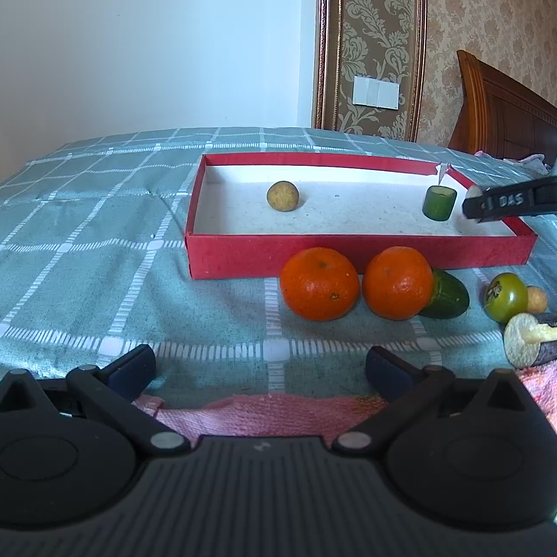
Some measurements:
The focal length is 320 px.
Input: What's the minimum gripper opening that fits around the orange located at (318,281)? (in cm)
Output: 4.3 cm
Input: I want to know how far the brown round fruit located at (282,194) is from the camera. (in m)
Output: 0.273 m
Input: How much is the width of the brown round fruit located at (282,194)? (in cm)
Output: 2.8 cm
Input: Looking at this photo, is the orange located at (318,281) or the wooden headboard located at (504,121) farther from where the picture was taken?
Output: the wooden headboard
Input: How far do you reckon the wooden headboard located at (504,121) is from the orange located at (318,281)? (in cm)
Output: 139.2 cm
